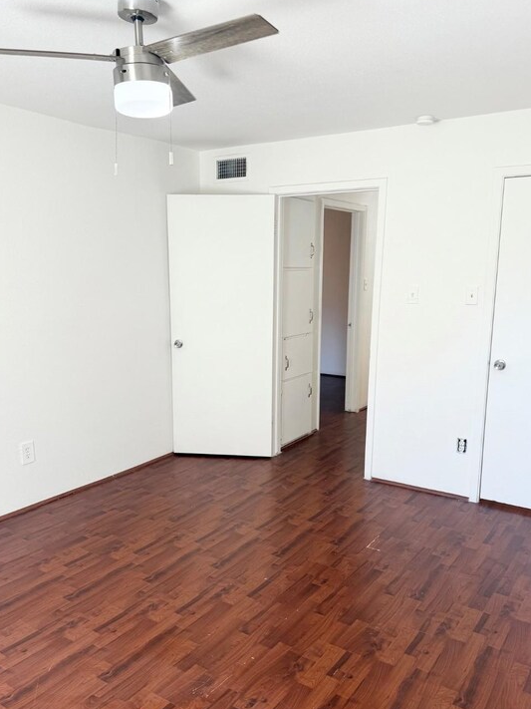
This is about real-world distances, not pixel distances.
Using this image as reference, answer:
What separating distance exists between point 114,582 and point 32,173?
7.96ft

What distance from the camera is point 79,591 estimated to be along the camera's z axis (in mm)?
2680

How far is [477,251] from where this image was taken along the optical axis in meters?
3.64

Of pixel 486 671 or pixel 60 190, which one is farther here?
pixel 60 190

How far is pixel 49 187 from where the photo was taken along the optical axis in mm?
3592

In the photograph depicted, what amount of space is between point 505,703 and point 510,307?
230 cm

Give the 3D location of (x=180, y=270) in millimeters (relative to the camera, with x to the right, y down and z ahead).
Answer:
(-668, -656, 4529)

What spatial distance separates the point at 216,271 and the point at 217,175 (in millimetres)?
852

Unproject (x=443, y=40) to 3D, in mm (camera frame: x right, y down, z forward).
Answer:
(721, -1267, 2380)

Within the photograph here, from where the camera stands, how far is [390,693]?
2029 mm

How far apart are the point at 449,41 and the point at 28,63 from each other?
1.84m

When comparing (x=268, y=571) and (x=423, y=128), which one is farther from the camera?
(x=423, y=128)

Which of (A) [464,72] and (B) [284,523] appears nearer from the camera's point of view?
(A) [464,72]

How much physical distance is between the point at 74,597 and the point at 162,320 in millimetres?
2383

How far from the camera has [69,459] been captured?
12.6 ft

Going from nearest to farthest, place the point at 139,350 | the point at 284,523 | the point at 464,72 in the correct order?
the point at 464,72 < the point at 284,523 < the point at 139,350

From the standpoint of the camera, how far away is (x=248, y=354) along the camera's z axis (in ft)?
14.8

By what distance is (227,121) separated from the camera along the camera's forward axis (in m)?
3.72

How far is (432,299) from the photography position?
151 inches

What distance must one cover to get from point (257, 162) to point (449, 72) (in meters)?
1.97

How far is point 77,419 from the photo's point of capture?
387cm

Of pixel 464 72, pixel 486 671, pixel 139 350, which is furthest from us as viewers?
pixel 139 350

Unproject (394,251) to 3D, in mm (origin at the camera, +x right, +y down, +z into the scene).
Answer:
(878, -698, 3949)
